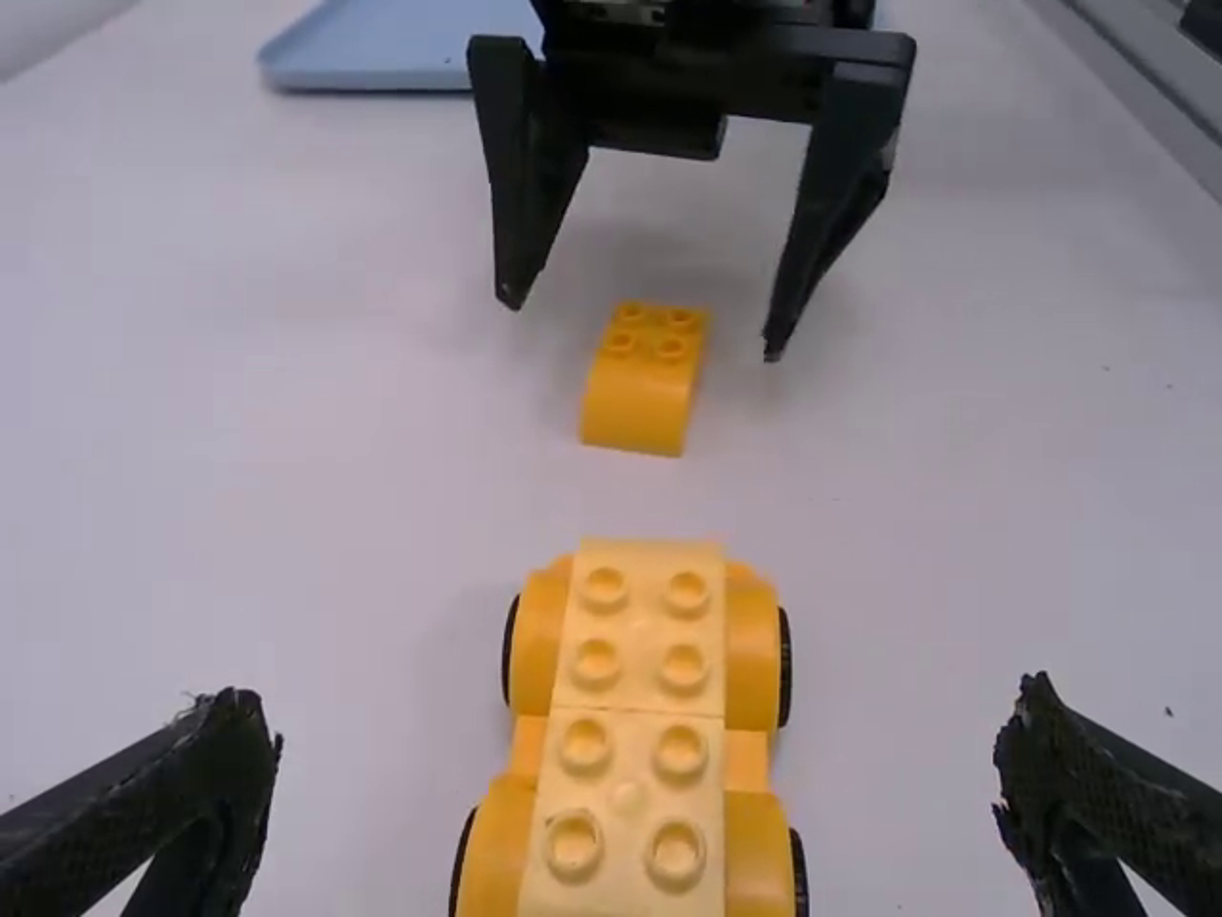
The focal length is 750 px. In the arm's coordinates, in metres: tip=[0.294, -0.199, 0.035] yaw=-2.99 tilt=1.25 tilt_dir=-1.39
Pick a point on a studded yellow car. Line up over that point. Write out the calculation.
Studded yellow car: at (646, 679)
Going straight down, the gripper lands at: (651, 833)
Gap right in the image ≈ -0.001 m
Gap up in the image ≈ 0.027 m
Image right, in the arm's axes = (cos(yaw), sin(yaw)) = (cos(-2.99), sin(-2.99)) = (-0.989, -0.151)
Image up, in the arm's axes = (-sin(yaw), cos(yaw)) = (0.151, -0.989)
Move = gap right * image right + gap up * image up = -0.001 * (-0.989, -0.151) + 0.027 * (0.151, -0.989) = (0.005, -0.027) m
Goal = tip + move = (0.294, -0.199) + (0.005, -0.027) = (0.299, -0.226) m
Length of the move = sqrt(0.005^2 + (-0.027)^2) = 0.027 m
Lined up before the move (within 0.02 m)? 0.027 >= 0.02, so no
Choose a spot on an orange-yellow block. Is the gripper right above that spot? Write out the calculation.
Orange-yellow block: at (652, 348)
Going straight down, the gripper lands at: (651, 833)
Gap right in the image ≈ 0.003 m
Gap up in the image ≈ 0.145 m
Image right, in the arm's axes = (cos(yaw), sin(yaw)) = (cos(-2.99), sin(-2.99)) = (-0.989, -0.151)
Image up, in the arm's axes = (-sin(yaw), cos(yaw)) = (0.151, -0.989)
Move = gap right * image right + gap up * image up = 0.003 * (-0.989, -0.151) + 0.145 * (0.151, -0.989) = (0.019, -0.144) m
Goal = tip + move = (0.294, -0.199) + (0.019, -0.144) = (0.313, -0.343) m
Length of the move = sqrt(0.019^2 + (-0.144)^2) = 0.145 m
Lined up (within 0.02 m)? 0.145 >= 0.02, so no
